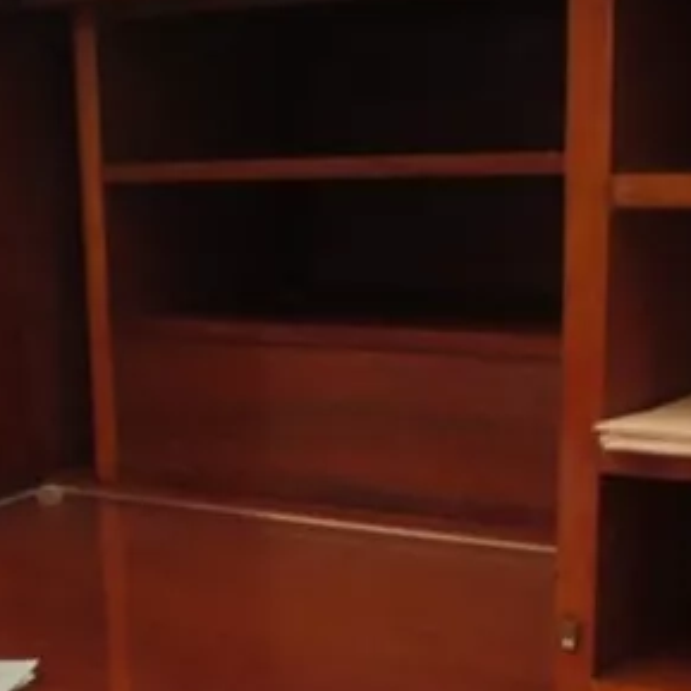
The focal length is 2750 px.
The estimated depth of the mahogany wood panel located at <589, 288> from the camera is 1.07 m.
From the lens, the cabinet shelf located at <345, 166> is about 1.38 m away.
